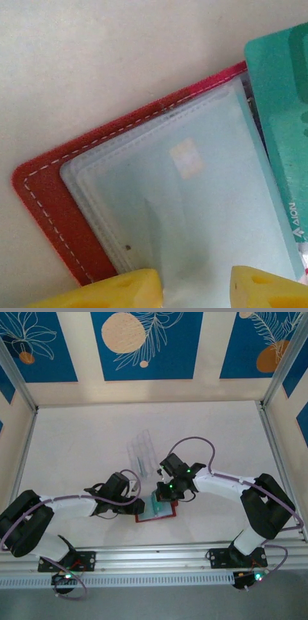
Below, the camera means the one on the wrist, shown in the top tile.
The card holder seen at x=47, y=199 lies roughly 2.0 inches from the fingertips.
